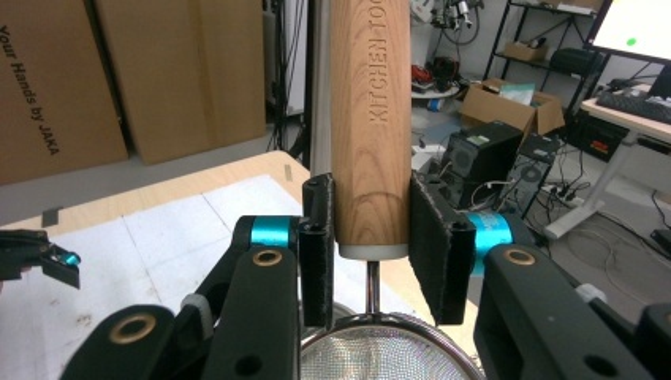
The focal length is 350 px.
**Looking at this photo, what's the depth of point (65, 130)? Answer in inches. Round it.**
approximately 65 in

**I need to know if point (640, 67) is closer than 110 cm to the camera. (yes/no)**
no

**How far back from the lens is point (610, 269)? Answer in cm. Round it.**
approximately 144 cm

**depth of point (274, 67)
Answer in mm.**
approximately 2197 mm

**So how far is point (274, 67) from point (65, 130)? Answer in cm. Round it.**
approximately 118 cm

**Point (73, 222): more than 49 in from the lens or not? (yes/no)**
no

